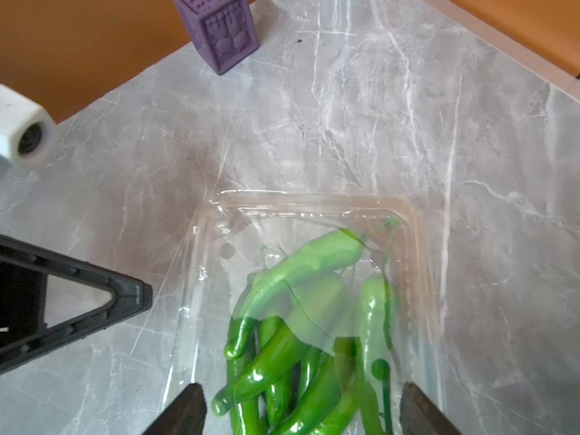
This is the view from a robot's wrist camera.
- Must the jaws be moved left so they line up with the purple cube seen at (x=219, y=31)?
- yes
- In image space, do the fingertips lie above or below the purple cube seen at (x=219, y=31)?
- below
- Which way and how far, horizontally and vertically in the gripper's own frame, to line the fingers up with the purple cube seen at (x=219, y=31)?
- 8.4 cm to the left and 14.0 cm up
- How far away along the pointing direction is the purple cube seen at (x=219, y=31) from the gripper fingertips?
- 27.3 cm
